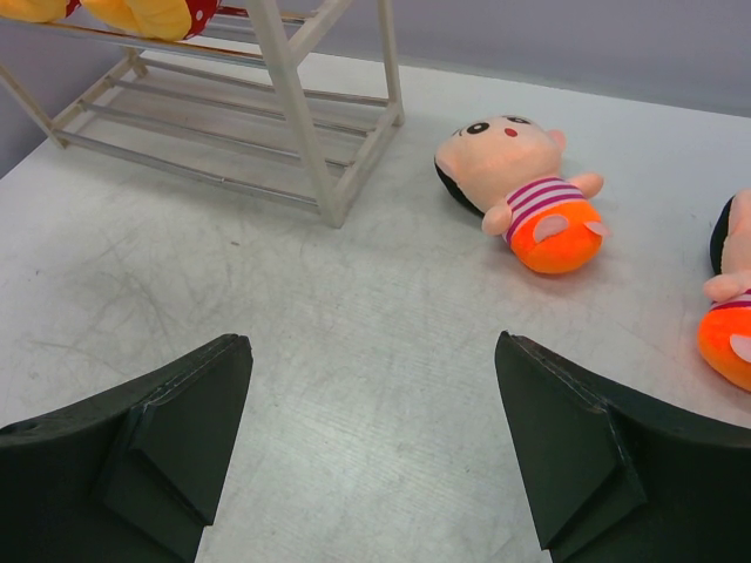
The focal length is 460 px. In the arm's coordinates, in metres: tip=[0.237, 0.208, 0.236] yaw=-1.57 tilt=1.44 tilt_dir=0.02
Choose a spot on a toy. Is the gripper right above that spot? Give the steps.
Toy: at (499, 164)
Spot straight below the gripper: (418, 476)
Offset right in the image ≈ 0.091 m
Offset up in the image ≈ 0.241 m
Image right, in the arm's axes = (cos(yaw), sin(yaw)) = (cos(-1.57), sin(-1.57)) = (0.001, -1.000)
Image up, in the arm's axes = (-sin(yaw), cos(yaw)) = (1.000, 0.001)
Move = offset right × image right + offset up × image up = 0.091 × (0.001, -1.000) + 0.241 × (1.000, 0.001) = (0.241, -0.091) m
Goal = tip + move = (0.237, 0.208) + (0.241, -0.091) = (0.478, 0.117) m
Length of the move = √(0.241² + (-0.091)²) = 0.258 m
Lined up (within 0.02 m)? 0.258 ≥ 0.02, so no
